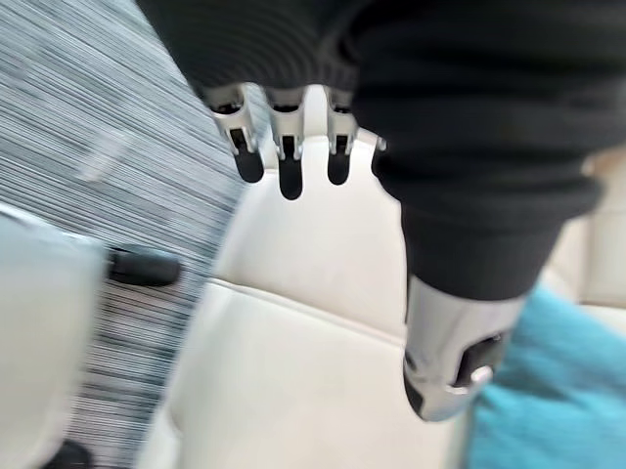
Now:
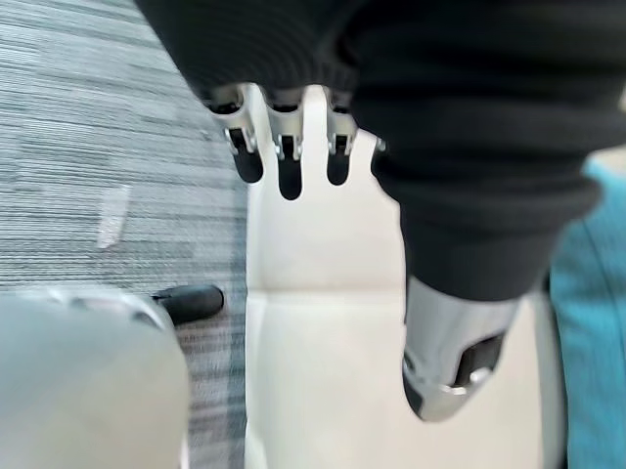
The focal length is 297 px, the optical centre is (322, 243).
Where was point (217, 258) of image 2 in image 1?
[190, 234]
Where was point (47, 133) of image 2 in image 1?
[72, 51]
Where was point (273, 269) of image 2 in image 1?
[254, 261]
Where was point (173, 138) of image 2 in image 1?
[193, 107]
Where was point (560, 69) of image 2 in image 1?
on the gripper
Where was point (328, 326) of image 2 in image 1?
[287, 329]
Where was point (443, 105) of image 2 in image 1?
on the gripper
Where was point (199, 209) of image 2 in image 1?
[191, 181]
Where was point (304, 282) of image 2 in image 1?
[279, 283]
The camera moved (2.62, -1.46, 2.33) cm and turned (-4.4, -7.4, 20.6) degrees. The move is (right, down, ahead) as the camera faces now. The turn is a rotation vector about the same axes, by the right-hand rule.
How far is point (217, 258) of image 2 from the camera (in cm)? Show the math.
Match in image 1: (190, 234)
Lens distortion: small
With the camera's turn undone = (190, 234) rotated by (4.4, 7.4, -20.6) degrees = (234, 251)
Disparity in x = 234 - 217 = 17 px
Pixels from centre = 234 - 322 = -88 px
Depth = (focal length · move right - pixels from centre · move ahead) / disparity = (297 · 2.62 - (-88) · 2.33) / 17 = (778.14 - (-205.04)) / 17 = 983.18 / 17 = 57.8 cm
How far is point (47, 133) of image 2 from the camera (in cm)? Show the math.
Match in image 1: (72, 51)
Lens distortion: small
With the camera's turn undone = (72, 51) rotated by (4.4, 7.4, -20.6) degrees = (73, 129)
Disparity in x = 73 - 47 = 26 px
Pixels from centre = 73 - 322 = -249 px
Depth = (focal length · move right - pixels from centre · move ahead) / disparity = (297 · 2.62 - (-249) · 2.33) / 26 = (778.14 - (-580.17)) / 26 = 1358.31 / 26 = 52.2 cm
